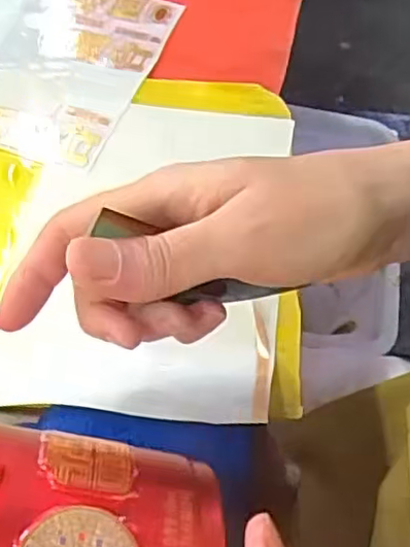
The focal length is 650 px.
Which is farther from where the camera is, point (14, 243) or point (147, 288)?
point (14, 243)

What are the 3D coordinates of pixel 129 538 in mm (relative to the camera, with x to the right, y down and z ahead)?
(-23, 80, 201)

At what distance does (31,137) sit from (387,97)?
1.49 metres

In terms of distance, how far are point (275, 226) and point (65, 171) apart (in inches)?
9.69

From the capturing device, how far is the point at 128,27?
0.50 meters

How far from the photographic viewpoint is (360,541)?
0.42m

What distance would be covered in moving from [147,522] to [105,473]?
0.02 meters

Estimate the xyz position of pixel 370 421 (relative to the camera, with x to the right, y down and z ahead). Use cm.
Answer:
(11.5, 10.3, 46.4)

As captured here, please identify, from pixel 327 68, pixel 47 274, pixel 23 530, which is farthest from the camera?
pixel 327 68

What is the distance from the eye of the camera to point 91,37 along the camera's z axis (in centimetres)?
48.9

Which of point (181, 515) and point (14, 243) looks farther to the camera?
point (14, 243)

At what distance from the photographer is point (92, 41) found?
48.7 cm

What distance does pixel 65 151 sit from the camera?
0.42 meters

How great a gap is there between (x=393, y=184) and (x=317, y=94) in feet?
4.99

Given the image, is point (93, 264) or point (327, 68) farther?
point (327, 68)

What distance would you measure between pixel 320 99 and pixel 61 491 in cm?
159.8

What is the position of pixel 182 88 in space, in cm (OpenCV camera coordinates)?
(-1.6, -13.3, 45.5)

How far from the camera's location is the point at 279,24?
20.04 inches

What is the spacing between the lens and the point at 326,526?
42.3 cm

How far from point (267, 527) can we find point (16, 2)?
45.7 cm

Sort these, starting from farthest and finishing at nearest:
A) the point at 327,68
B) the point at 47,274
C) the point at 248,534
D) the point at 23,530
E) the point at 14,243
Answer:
1. the point at 327,68
2. the point at 14,243
3. the point at 47,274
4. the point at 248,534
5. the point at 23,530

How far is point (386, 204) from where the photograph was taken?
0.22 meters

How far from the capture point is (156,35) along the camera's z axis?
1.615ft
